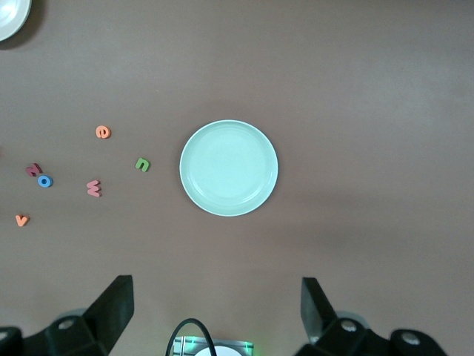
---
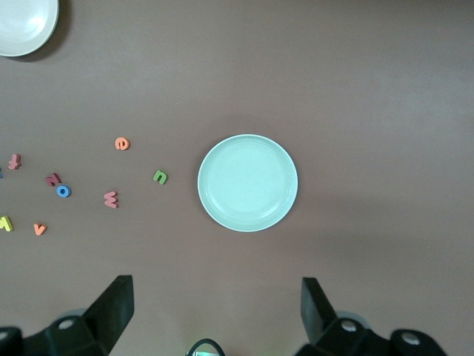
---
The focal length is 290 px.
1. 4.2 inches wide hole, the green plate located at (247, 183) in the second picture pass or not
no
